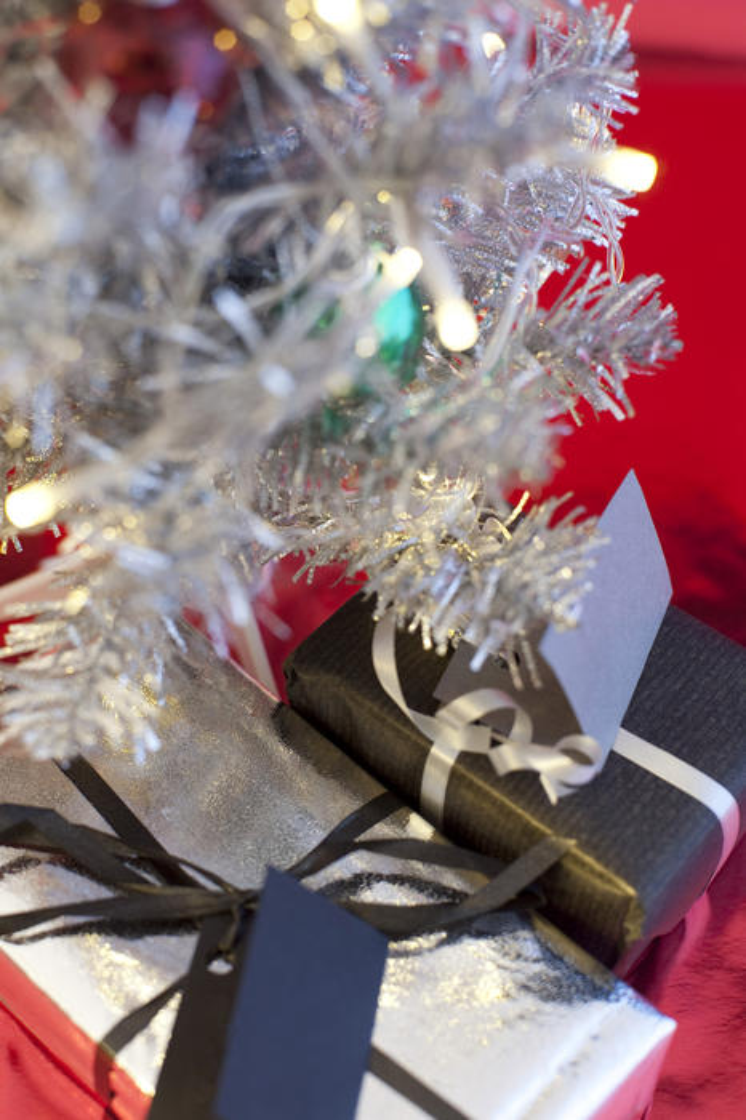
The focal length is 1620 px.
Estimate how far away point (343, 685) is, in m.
0.65
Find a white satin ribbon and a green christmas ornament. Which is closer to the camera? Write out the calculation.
White satin ribbon: pixel (533, 756), depth: about 59.8 cm
Green christmas ornament: pixel (389, 354), depth: about 52.1 cm
Compare the depths: 52.1 < 59.8
Closer: green christmas ornament
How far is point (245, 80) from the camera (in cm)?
46.8
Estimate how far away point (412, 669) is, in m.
0.65
